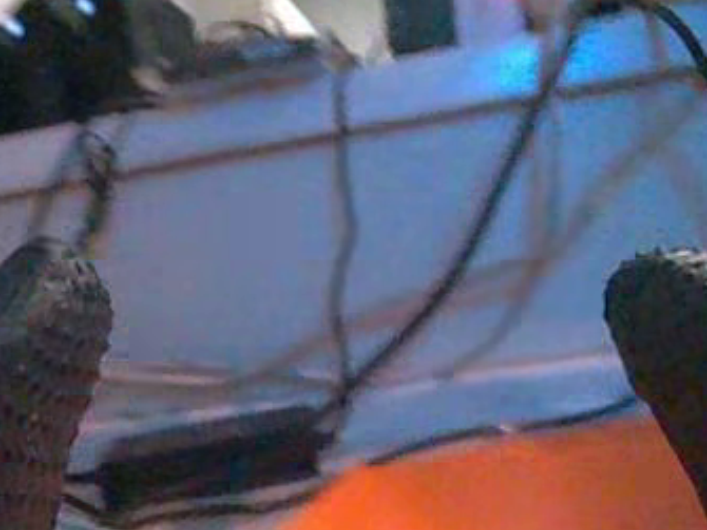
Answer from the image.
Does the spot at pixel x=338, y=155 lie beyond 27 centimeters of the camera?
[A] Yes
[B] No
A
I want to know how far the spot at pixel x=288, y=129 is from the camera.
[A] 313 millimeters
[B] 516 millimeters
B
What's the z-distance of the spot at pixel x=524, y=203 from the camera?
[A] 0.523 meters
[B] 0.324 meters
A
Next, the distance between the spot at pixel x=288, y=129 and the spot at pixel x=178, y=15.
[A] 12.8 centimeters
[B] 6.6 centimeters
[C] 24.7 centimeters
C
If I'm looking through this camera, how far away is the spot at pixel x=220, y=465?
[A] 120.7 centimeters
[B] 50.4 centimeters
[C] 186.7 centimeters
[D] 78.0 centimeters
B
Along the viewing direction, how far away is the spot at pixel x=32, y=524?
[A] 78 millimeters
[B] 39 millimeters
A
